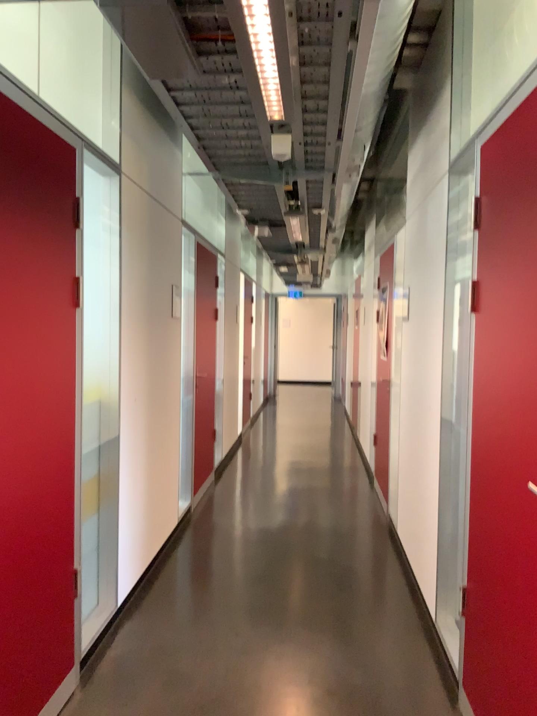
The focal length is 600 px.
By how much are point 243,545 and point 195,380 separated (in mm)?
1295

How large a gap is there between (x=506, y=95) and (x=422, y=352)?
1.79 meters

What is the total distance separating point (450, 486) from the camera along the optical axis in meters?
2.44

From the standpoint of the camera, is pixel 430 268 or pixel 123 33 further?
pixel 430 268

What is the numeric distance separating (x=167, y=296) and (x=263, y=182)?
3.30 ft

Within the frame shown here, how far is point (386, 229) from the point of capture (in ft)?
14.9

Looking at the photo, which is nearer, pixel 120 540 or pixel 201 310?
pixel 120 540

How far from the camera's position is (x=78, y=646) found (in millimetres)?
2402

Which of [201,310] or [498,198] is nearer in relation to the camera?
[498,198]

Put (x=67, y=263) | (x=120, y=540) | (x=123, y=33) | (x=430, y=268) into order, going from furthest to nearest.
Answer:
(x=430, y=268), (x=120, y=540), (x=67, y=263), (x=123, y=33)

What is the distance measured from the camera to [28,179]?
201 cm

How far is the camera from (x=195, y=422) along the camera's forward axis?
184 inches

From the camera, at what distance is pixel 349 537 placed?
4.34 meters

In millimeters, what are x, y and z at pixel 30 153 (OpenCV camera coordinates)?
(-794, -672, 1993)

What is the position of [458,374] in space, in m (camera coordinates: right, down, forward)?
(0.76, 0.08, 2.42)

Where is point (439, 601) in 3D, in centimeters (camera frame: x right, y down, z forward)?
(71, 102, 250)

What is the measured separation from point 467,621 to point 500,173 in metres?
1.54

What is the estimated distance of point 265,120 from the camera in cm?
248

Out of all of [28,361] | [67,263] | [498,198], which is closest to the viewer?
[498,198]

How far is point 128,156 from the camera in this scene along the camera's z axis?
2660mm

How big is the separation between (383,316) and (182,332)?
1574 millimetres

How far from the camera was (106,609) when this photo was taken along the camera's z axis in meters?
2.69

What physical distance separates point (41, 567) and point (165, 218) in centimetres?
225
